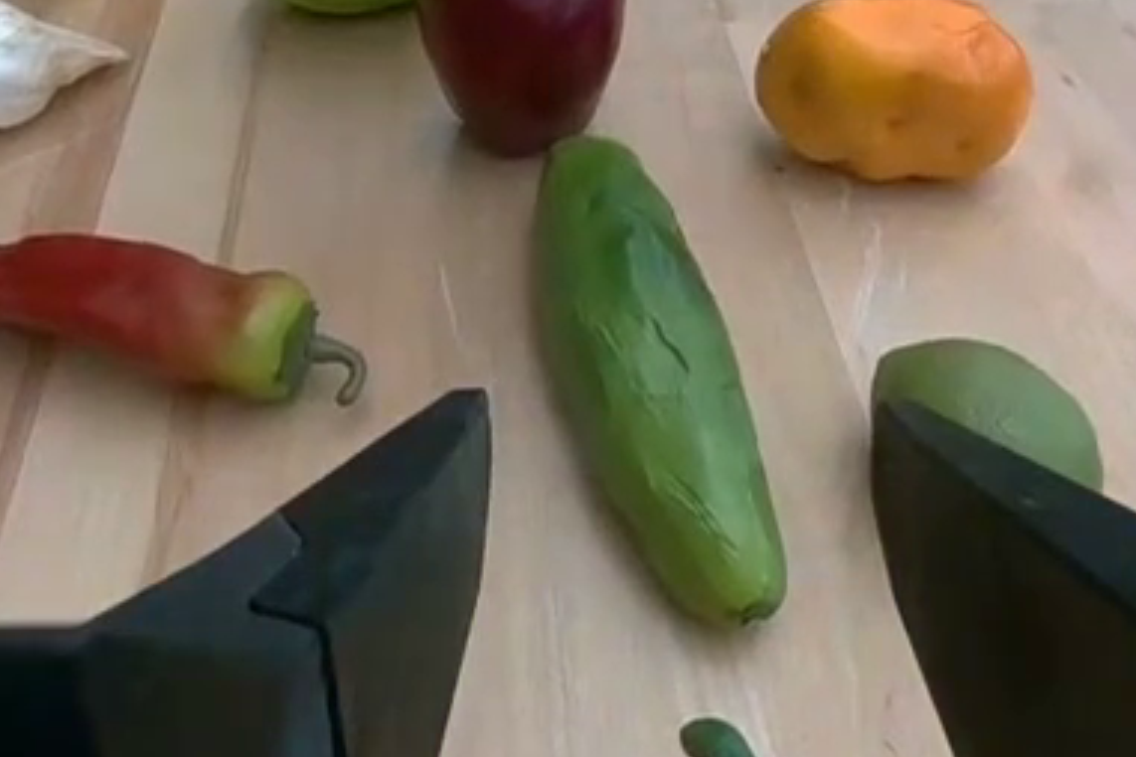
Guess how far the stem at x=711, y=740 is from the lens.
Approximately 18.5 cm
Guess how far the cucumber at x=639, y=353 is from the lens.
Approximately 24.5 cm
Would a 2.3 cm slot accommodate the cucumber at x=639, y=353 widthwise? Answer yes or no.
No
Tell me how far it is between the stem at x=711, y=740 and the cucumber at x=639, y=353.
Approximately 9.3 cm
